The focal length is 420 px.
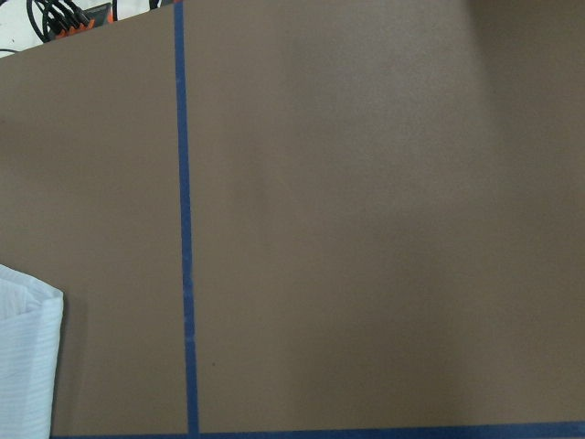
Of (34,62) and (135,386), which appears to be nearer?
(135,386)

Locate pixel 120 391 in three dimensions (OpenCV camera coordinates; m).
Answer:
(-0.149, 0.149, 0.363)

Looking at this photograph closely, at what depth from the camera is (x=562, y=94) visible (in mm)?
307

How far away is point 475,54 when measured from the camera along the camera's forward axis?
0.329 m

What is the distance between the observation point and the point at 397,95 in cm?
34.1

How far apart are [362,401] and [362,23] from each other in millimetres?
304

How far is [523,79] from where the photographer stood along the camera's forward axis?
0.317 meters

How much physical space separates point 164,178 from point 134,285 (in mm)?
100

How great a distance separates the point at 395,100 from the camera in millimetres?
340

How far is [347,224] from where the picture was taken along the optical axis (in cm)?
33.4

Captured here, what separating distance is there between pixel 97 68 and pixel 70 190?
0.128 metres

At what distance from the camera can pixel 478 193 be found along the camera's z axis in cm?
31.2

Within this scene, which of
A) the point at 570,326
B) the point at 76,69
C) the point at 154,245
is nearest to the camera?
the point at 570,326

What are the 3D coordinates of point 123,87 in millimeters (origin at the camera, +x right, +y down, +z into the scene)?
(-167, -129, 417)

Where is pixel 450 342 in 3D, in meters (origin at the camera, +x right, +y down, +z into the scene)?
(0.111, 0.088, 0.301)

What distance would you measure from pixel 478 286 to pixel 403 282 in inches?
2.04

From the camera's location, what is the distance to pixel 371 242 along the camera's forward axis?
327mm

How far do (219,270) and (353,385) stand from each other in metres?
0.140

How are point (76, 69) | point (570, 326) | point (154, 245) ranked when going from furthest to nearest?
1. point (76, 69)
2. point (154, 245)
3. point (570, 326)

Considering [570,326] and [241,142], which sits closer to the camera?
[570,326]

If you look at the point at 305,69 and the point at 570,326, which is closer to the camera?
the point at 570,326

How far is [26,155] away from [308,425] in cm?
38.2

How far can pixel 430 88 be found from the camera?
1.096 ft
